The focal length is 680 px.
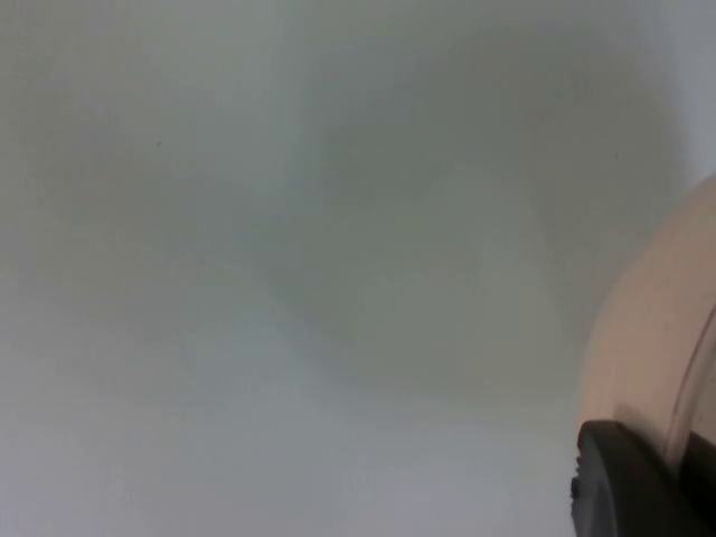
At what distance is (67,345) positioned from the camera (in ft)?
0.666

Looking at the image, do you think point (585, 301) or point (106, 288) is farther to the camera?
point (585, 301)

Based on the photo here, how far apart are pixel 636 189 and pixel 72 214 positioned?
0.180 meters

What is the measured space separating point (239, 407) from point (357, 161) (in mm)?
86

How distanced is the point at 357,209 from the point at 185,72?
0.212 ft

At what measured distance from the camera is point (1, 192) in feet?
0.633

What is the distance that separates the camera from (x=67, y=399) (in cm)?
20.5

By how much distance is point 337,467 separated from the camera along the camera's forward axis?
0.228 meters

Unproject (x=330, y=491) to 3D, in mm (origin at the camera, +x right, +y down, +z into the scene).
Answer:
(-11, 70, 228)

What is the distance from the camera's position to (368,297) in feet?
0.727

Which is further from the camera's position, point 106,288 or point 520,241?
point 520,241

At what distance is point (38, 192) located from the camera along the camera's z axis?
0.195 meters

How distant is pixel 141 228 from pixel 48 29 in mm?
59

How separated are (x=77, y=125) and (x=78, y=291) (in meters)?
0.047

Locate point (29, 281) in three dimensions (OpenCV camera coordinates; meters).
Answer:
(-0.095, 0.000, 0.198)

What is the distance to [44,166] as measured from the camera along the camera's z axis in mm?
195

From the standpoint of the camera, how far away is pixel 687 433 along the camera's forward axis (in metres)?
0.110

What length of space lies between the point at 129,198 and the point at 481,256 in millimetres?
112

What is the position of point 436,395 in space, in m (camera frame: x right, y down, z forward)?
(0.025, 0.039, 0.232)

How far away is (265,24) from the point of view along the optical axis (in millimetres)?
202

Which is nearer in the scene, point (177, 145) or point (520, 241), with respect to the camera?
point (177, 145)
